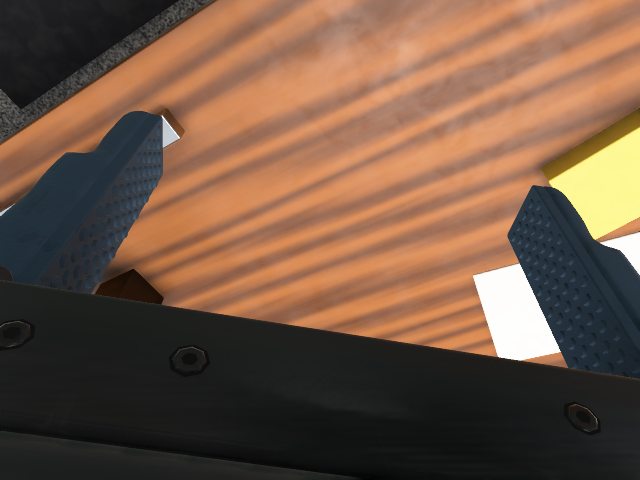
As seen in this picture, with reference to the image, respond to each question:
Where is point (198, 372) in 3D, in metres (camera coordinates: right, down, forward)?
(-0.014, 0.016, 0.058)

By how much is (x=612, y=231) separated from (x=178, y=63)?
50.0cm

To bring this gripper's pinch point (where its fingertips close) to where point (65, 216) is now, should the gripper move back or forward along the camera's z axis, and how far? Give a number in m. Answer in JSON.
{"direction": "back", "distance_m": 0.055}

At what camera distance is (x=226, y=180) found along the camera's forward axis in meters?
0.543

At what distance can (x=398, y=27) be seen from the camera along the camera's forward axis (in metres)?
0.438

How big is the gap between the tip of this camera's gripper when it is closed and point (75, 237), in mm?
81

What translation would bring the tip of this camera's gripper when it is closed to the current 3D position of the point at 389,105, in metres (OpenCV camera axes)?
(0.060, -0.113, 0.331)

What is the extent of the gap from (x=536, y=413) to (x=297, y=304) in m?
0.597

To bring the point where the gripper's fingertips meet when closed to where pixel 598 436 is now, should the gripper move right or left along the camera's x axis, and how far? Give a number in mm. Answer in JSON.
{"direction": "right", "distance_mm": 27}

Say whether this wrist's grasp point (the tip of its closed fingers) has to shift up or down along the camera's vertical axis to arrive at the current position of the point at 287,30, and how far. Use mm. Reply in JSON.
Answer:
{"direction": "up", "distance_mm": 170}

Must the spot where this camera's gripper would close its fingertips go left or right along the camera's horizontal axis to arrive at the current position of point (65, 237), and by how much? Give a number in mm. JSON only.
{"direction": "left", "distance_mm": 56}

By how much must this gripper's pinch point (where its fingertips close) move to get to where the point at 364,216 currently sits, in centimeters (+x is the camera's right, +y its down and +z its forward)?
(4.3, -0.8, 41.2)

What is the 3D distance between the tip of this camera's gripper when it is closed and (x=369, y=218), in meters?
0.416

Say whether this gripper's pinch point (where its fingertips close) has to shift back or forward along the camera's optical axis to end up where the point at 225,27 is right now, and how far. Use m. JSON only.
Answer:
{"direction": "forward", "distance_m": 0.294}

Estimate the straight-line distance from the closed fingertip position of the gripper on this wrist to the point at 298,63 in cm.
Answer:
34.4

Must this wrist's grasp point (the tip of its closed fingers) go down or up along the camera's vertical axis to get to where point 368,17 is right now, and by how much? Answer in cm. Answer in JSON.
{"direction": "up", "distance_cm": 17.7}

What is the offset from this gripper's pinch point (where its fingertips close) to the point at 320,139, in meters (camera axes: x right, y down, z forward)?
(-0.008, -0.085, 0.356)

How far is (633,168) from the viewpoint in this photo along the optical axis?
1.573 feet

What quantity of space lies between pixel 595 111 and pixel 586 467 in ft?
1.648

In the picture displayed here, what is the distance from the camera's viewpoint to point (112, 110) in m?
0.499
